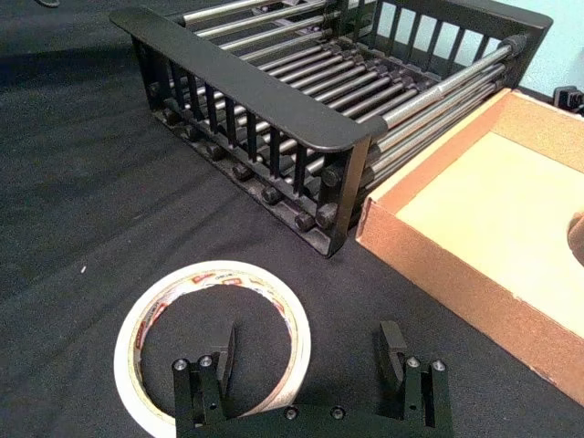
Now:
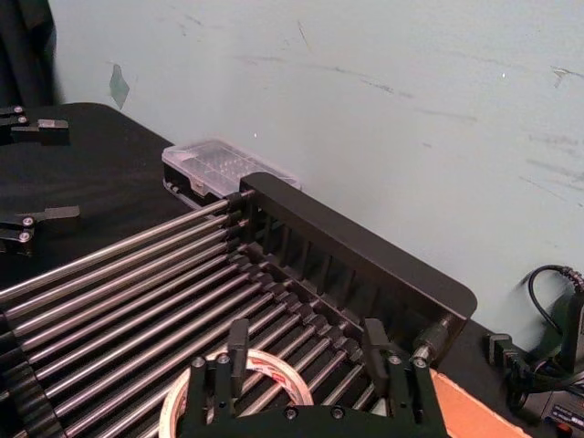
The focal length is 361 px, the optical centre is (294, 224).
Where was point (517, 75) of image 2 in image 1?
out of view
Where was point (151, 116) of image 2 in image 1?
out of view
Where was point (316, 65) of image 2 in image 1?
out of view
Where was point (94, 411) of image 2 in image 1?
hidden
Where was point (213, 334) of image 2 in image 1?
[324, 84]
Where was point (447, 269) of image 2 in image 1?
hidden
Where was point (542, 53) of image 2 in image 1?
out of view
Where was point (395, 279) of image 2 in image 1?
[480, 13]
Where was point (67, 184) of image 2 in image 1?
[170, 13]
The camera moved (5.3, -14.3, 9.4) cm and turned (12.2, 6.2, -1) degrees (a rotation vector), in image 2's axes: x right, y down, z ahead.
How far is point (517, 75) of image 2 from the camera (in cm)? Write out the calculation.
In image 1: out of view, so can't triangulate
Depth by eye ≈ 24.8 cm
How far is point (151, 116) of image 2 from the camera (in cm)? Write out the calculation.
In image 1: out of view, so can't triangulate
Depth by eye ≈ 60.5 cm
